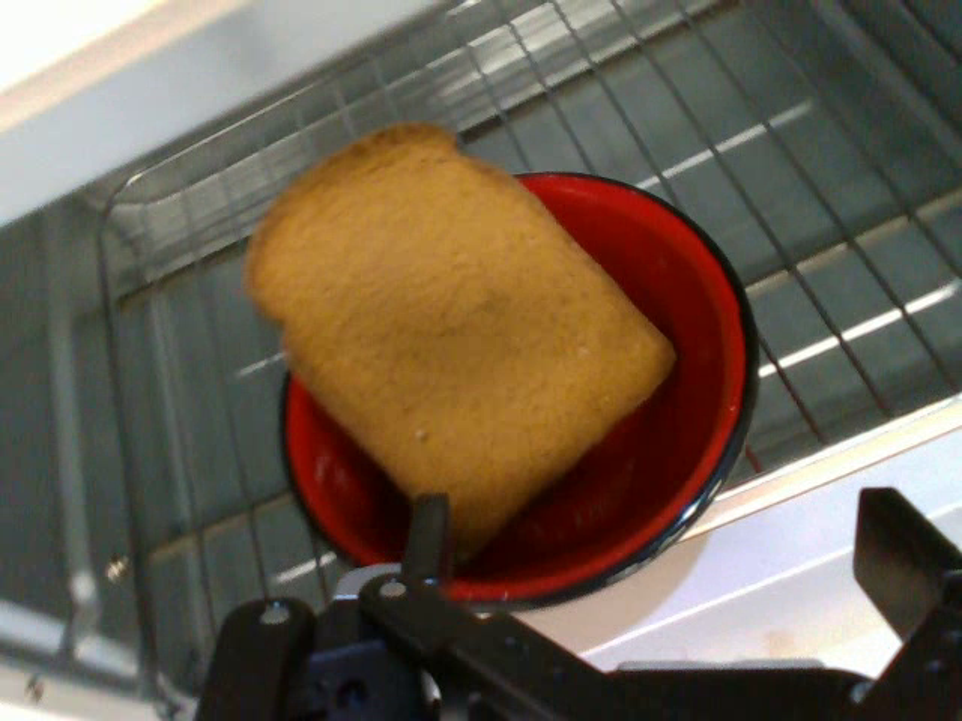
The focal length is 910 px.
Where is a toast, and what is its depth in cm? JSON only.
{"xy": [453, 322], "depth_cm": 30.6}
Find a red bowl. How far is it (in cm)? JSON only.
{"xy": [684, 362], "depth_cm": 30.8}
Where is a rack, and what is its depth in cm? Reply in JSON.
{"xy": [842, 226], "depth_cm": 36.5}
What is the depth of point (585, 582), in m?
0.26
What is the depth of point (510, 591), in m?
0.26
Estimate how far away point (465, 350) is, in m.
0.31
